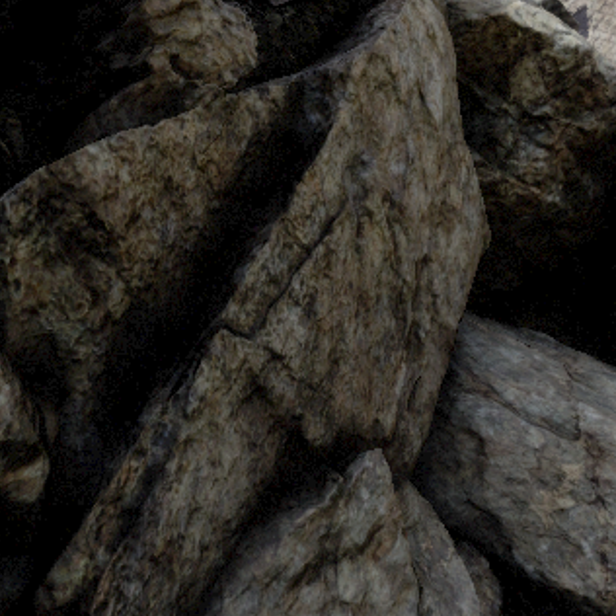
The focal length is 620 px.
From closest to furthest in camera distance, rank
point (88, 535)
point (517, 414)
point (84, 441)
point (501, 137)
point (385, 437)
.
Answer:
point (88, 535) → point (84, 441) → point (385, 437) → point (517, 414) → point (501, 137)

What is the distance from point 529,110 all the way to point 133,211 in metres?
11.6

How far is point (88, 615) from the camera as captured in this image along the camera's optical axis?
4920 mm

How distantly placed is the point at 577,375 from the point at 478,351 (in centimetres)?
222

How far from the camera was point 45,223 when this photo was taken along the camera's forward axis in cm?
530

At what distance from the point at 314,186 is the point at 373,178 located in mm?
1489

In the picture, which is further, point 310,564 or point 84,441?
point 310,564

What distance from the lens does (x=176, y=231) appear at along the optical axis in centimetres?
679

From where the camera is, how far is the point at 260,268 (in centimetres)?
727

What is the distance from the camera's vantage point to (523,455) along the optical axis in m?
11.8

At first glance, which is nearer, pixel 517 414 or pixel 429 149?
pixel 429 149

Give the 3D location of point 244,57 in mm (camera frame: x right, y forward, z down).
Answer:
(-847, 7804, -3208)

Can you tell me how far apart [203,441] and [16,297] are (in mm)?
2290

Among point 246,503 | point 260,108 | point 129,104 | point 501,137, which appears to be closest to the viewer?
point 129,104

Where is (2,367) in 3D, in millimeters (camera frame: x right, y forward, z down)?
(-2542, 4872, 490)

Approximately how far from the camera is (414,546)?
375 inches

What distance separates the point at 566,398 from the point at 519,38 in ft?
25.1

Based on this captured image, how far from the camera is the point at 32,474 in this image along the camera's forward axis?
4843mm

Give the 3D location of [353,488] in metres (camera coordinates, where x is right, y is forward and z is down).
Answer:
(0.51, 8.15, 2.26)

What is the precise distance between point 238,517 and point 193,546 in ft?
2.79

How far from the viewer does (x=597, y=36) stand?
36344 millimetres

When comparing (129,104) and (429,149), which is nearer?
(129,104)

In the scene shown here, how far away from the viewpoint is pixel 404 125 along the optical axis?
10.2m
